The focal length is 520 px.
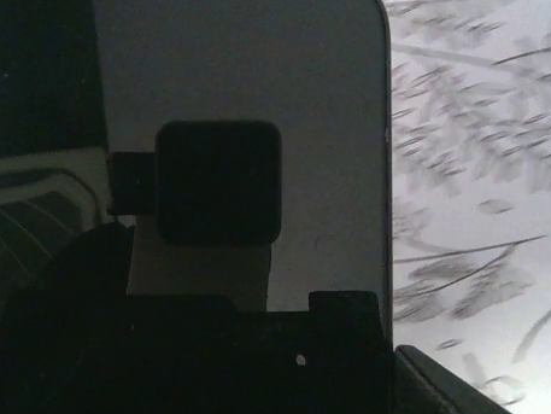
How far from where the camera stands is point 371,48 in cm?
8.7

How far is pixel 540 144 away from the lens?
0.131 metres

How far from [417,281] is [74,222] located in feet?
0.311

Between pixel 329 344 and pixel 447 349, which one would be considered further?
pixel 447 349

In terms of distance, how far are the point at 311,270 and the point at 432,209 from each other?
6.4cm

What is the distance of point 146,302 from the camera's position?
0.278 feet

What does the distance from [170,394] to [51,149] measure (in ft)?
0.151

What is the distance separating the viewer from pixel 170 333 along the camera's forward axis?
8.6 centimetres

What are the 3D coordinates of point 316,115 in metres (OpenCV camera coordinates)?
(0.006, -0.015, 0.087)

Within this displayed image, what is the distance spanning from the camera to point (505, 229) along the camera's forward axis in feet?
0.442

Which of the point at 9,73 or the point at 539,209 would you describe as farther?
the point at 539,209

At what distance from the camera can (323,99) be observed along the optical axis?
0.087m

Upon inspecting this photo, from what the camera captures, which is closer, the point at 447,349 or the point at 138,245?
the point at 138,245

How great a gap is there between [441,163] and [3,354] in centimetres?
11.2

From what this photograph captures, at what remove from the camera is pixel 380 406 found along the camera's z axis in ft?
0.302

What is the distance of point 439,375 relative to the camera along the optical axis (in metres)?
0.085

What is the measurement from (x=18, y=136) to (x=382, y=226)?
0.063m

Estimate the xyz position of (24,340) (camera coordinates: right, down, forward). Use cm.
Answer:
(-4.3, 2.3, 8.3)

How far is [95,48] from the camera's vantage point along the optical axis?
0.082m

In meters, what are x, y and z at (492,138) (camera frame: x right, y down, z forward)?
(0.052, -0.017, 0.136)
